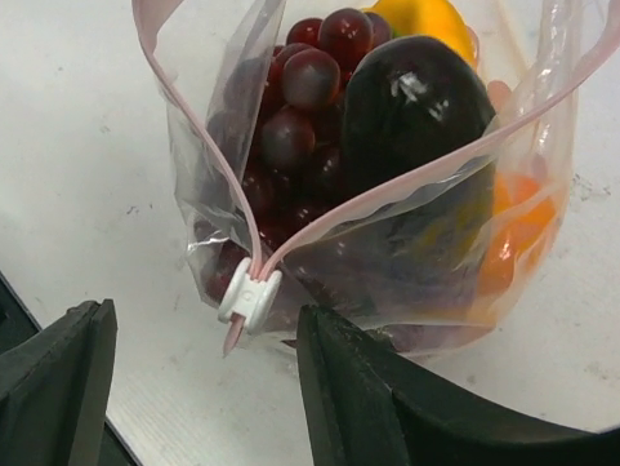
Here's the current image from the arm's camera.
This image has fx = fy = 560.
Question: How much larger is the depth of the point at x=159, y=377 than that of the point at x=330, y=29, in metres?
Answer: Approx. 0.16 meters.

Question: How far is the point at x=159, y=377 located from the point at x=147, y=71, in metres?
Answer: Approx. 0.27 meters.

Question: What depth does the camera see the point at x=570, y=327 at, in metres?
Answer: Approx. 0.39 meters.

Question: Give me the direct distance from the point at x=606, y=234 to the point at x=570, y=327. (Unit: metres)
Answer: Approx. 0.07 meters.

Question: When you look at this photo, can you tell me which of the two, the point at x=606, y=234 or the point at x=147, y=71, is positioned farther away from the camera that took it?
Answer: The point at x=147, y=71.

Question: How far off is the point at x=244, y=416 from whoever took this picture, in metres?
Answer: Approx. 0.36 meters.

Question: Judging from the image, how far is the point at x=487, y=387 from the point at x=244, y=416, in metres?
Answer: Approx. 0.15 meters.

